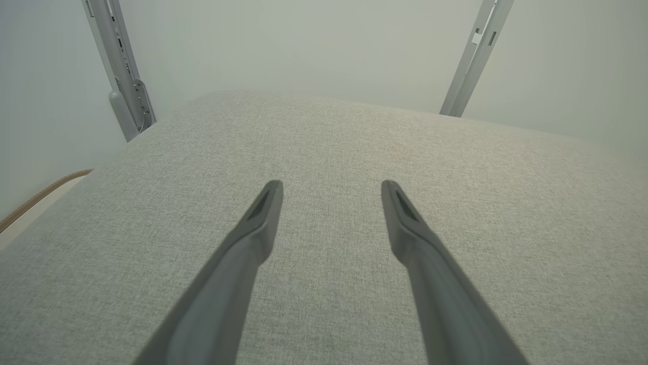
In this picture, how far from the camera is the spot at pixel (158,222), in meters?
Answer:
0.209 m
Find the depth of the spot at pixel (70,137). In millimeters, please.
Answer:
527 mm
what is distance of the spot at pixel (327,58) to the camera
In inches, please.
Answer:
27.9 in
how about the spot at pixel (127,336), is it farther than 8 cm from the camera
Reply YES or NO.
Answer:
YES
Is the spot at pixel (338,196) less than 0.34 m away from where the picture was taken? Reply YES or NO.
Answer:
YES
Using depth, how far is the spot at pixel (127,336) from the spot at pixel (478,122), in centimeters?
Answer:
56.1 cm
